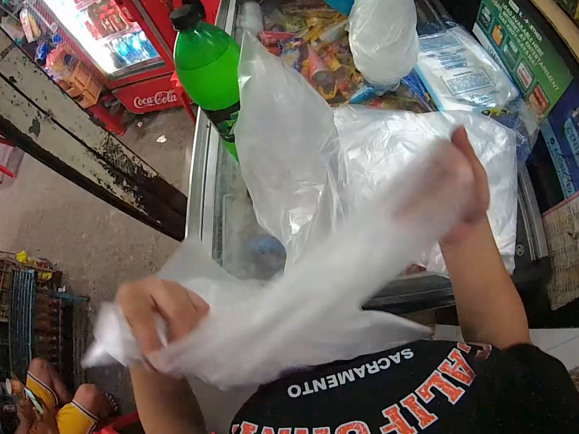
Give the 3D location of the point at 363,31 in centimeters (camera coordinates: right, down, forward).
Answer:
(10.9, -26.3, 36.0)

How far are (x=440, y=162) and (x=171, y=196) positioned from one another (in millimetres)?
572

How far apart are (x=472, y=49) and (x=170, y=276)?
715 mm

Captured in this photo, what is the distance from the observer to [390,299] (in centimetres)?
19.2

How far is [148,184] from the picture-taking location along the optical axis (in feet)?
1.747

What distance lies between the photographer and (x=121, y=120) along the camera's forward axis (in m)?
1.840

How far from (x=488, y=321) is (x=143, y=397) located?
0.359 meters

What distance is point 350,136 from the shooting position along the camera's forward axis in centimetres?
53.1

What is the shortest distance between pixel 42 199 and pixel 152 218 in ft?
7.788

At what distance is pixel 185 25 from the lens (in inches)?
40.72

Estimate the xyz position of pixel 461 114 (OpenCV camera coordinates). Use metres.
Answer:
(0.316, -0.183, 0.457)

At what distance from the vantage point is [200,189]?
540 millimetres

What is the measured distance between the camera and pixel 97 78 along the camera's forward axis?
1361 mm

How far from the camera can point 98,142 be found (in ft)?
1.284

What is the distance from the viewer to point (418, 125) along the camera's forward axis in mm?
506

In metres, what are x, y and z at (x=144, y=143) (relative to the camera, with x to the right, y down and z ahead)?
(-0.915, -0.461, 1.698)
